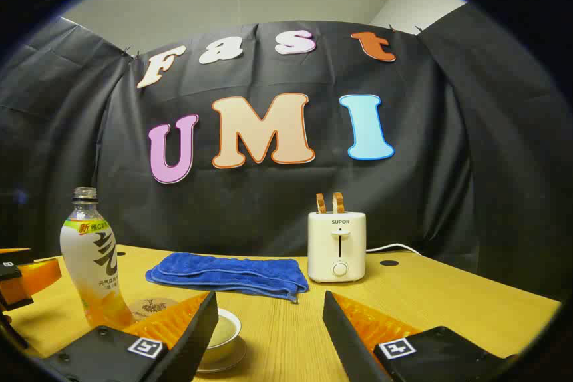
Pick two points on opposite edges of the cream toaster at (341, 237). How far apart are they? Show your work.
True size ≈ 12.6 cm
Edges: (307, 237), (366, 237)
Apparent size = 366 - 307 = 59 px
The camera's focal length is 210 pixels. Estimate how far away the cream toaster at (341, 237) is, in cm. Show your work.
Depth = focal length * true size / apparent size = 210 * 12.6 / 59 = 44.8 cm
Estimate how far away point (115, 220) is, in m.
0.966
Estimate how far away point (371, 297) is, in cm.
32.5
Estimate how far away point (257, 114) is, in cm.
83.4
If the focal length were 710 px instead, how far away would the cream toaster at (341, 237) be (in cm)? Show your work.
Depth = focal length * true size / apparent size = 710 * 12.6 / 59 = 151.6 cm
